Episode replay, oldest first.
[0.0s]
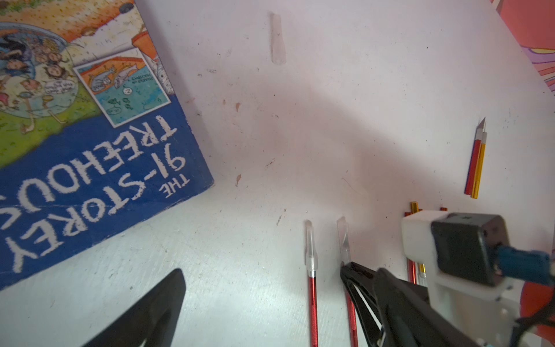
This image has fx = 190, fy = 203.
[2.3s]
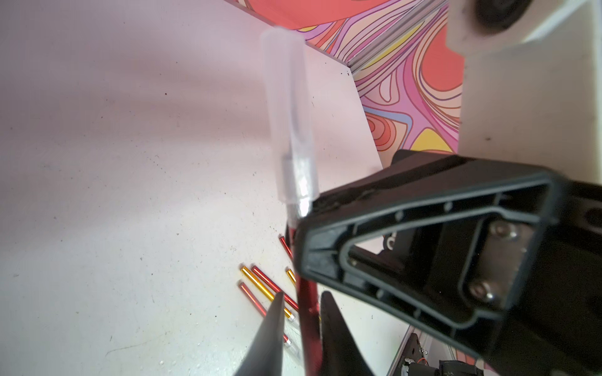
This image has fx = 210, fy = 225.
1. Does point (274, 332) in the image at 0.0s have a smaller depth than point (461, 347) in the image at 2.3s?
No
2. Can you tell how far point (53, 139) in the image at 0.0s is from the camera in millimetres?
109
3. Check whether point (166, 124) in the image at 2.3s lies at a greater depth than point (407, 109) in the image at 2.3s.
No
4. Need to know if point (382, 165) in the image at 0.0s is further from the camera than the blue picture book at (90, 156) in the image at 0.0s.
Yes
